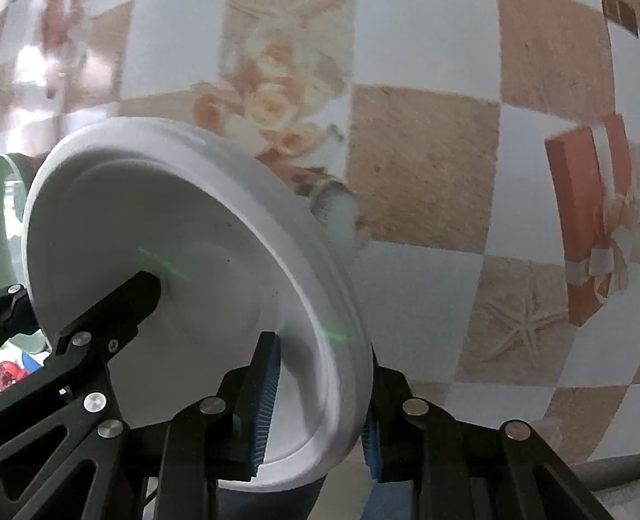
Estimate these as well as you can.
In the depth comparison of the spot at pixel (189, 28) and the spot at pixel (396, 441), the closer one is the spot at pixel (396, 441).
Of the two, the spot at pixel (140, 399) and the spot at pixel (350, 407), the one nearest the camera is the spot at pixel (350, 407).
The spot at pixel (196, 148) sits seven centimetres from the camera.
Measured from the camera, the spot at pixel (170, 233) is twelve centimetres away.
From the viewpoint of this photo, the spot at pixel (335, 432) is eight centimetres away.
